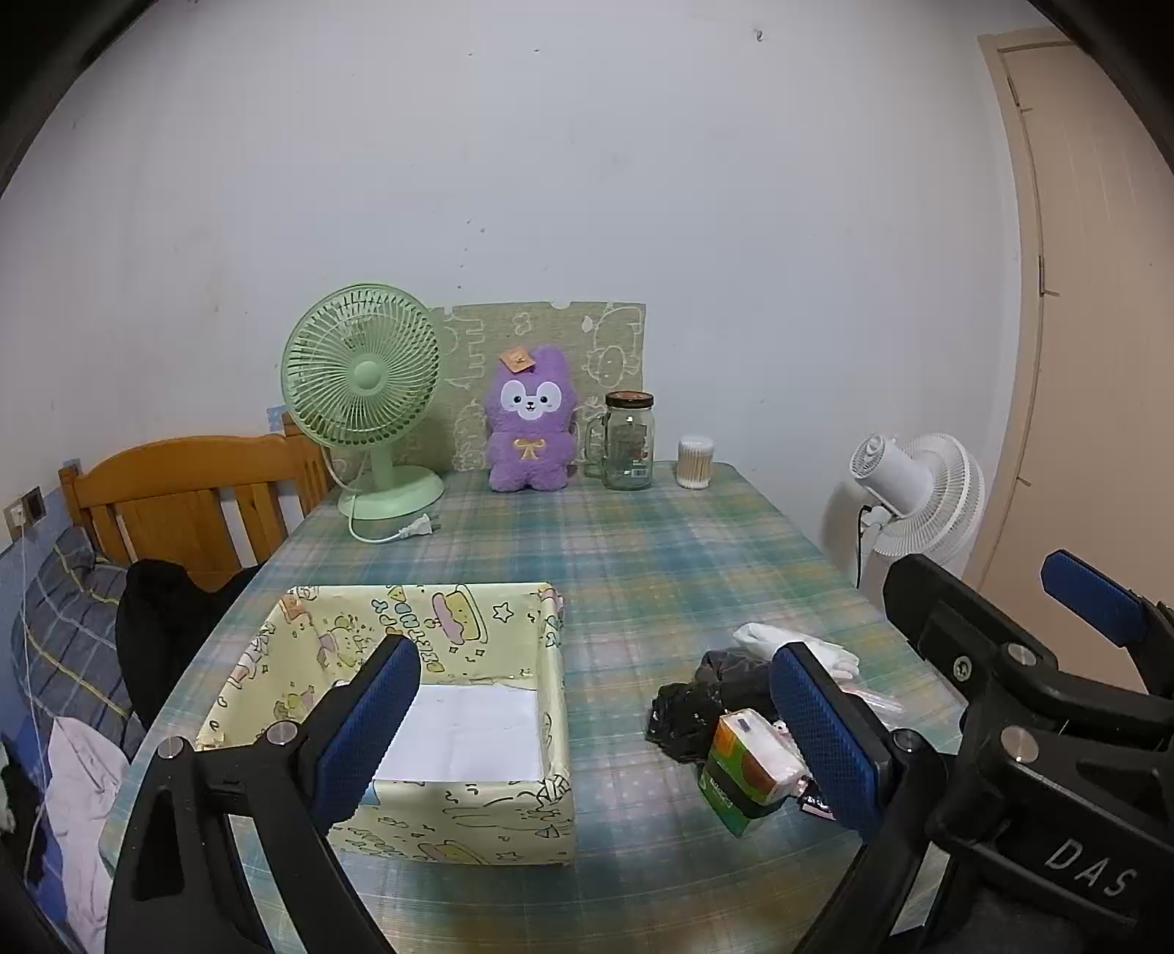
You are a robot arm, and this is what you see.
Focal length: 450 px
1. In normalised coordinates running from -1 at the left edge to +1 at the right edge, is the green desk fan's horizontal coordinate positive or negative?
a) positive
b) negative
b
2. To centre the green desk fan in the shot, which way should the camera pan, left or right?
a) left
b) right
a
